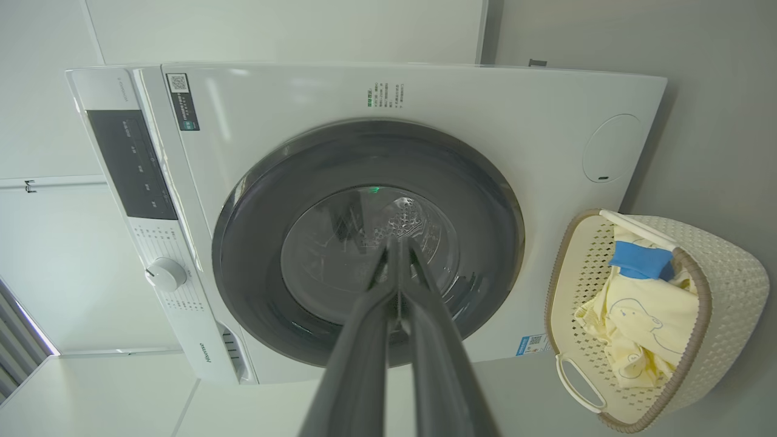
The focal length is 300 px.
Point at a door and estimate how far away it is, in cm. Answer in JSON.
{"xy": [254, 230], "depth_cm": 39.4}
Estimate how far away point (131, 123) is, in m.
0.347
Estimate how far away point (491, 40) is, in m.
0.924
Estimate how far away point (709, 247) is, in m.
0.316
